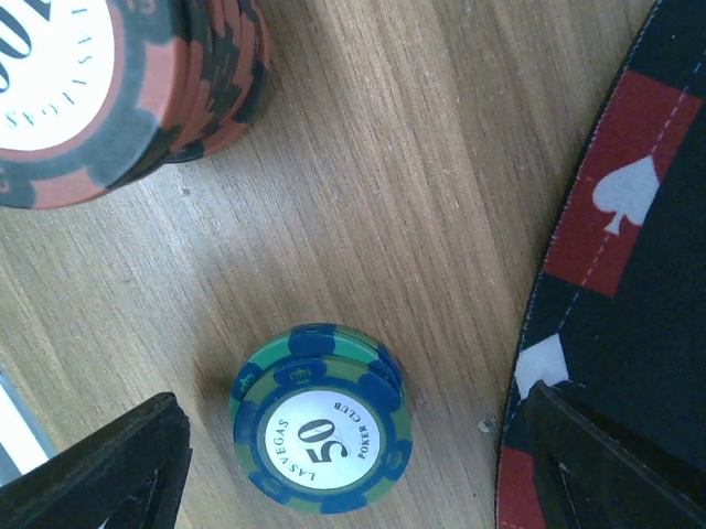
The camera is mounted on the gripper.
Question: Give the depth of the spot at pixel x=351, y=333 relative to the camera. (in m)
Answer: 0.097 meters

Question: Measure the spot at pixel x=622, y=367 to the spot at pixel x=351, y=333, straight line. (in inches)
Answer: 2.5 inches

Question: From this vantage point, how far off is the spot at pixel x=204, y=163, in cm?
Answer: 9.1 centimeters

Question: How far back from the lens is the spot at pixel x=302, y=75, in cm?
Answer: 8.6 centimeters

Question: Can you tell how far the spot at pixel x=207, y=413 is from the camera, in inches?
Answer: 4.2 inches

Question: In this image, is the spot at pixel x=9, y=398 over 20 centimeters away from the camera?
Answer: no

